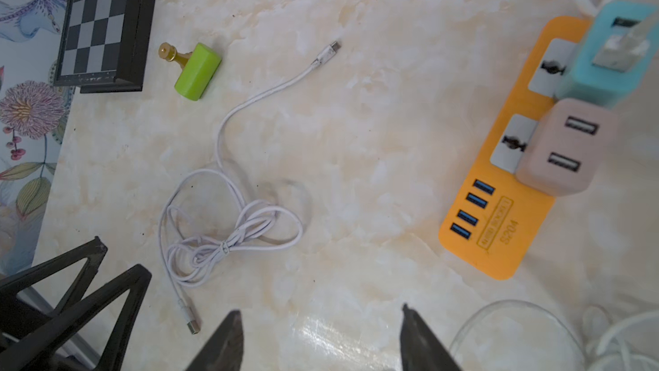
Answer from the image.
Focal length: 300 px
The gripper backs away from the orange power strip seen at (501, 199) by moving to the left.
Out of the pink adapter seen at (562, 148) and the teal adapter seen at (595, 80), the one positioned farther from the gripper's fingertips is the teal adapter.
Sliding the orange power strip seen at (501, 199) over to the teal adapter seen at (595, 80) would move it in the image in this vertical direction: up.
